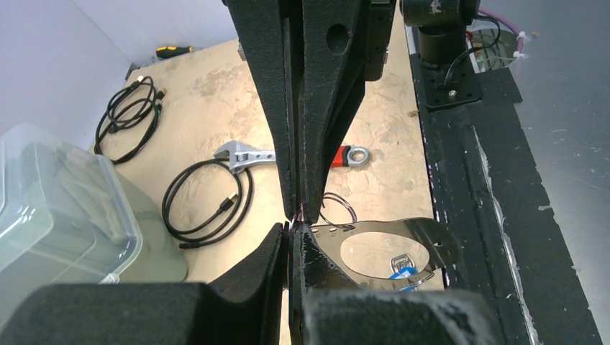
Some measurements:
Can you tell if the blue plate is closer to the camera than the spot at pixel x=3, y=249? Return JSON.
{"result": null}
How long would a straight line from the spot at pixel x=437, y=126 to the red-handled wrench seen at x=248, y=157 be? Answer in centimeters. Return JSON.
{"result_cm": 28.2}
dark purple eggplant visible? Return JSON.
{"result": false}
